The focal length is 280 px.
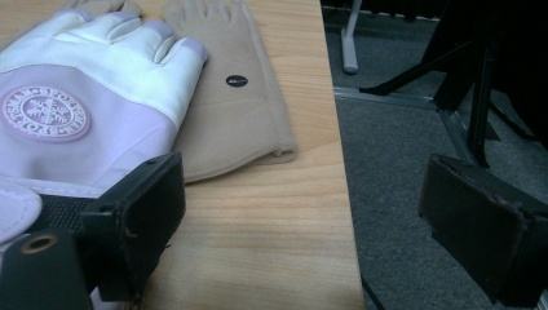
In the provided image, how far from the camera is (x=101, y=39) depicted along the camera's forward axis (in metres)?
0.17

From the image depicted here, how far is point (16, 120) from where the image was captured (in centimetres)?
11.3

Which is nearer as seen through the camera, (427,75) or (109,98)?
(109,98)

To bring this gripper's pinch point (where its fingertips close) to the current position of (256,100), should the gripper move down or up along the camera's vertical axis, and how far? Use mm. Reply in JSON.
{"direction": "up", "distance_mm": 43}

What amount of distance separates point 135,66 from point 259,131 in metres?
0.08

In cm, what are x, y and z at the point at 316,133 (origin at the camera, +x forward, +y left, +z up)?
(18.2, -2.8, 1.4)

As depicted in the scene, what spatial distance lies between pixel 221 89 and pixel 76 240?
145 millimetres

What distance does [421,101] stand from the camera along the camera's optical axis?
128.5 cm

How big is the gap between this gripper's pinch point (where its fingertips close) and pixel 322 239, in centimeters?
4.1

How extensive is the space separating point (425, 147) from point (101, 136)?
117.9 centimetres

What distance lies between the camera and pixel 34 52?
144mm

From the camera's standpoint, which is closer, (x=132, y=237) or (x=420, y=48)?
(x=132, y=237)

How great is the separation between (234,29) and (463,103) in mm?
1343

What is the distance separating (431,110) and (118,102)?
1.39 meters

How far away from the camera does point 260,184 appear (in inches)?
5.96

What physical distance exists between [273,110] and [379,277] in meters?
0.71

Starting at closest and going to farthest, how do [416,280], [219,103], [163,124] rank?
[163,124]
[219,103]
[416,280]

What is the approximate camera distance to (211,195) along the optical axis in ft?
0.47

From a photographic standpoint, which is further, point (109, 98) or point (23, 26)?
point (23, 26)

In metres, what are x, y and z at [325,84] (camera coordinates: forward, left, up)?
(0.223, -0.041, 0.056)

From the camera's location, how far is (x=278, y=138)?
0.548 feet

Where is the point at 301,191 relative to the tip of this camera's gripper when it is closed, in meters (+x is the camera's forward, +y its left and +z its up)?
(0.037, -0.006, -0.013)

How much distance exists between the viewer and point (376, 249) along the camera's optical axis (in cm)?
78.9

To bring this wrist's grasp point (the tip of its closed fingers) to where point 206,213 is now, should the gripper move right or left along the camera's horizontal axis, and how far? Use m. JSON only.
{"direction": "left", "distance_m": 0.041}

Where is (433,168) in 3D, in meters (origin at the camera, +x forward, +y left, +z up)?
(0.084, -0.048, -0.004)

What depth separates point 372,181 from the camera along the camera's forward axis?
37.73 inches

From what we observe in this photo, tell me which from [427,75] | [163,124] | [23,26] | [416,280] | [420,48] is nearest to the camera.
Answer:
[163,124]
